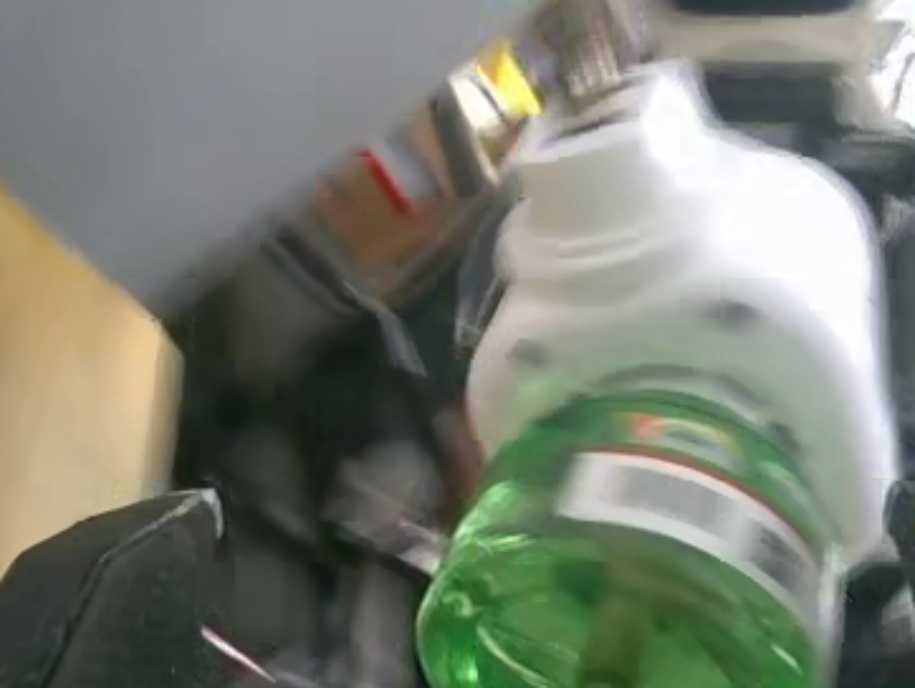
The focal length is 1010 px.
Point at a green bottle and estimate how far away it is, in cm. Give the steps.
Location: (633, 603)
Edges: (467, 513), (827, 679)
Size in pixels = √((827 − 467)² + (679 − 513)²) = 396 px
Physical size ≈ 4.0 cm
Depth = focal length × physical size / size in pixels = 1010 × 4.0 / 396 = 10.2 cm
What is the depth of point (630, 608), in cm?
10.0
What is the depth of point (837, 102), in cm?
19.0
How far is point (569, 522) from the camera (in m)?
0.098
